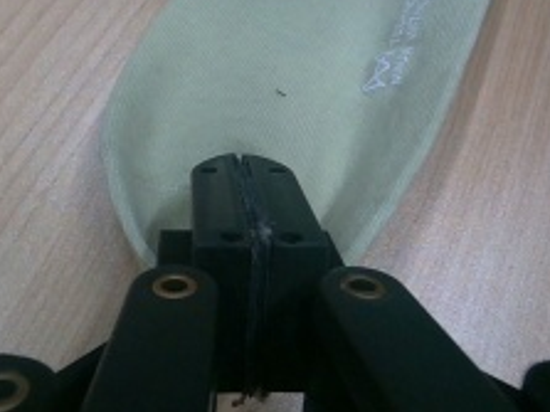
How far into the scene is the sock at <307, 48>, counting from the camera? In mm, please. Tell me briefly. The sock at <307, 48> is at a depth of 121 millimetres.
How far into the scene is pixel <112, 109>, counting from the camera? In mm, please. Tell me briefly. Pixel <112, 109> is at a depth of 105 millimetres.
How far into the scene is pixel <388, 60>, counting from the camera? In mm, please. Tell me briefly. Pixel <388, 60> is at a depth of 121 millimetres.
How far into the scene is pixel <255, 218>, counting from the camera? In mm, please. Tell me briefly. Pixel <255, 218> is at a depth of 82 millimetres.
How far into the scene is pixel <519, 161>, counting from the camera? In mm, please. Tell me briefly. Pixel <519, 161> is at a depth of 133 millimetres.
How far into the scene is pixel <442, 87>, counting from the camera? In mm, please. Tell me briefly. Pixel <442, 87> is at a depth of 119 millimetres.
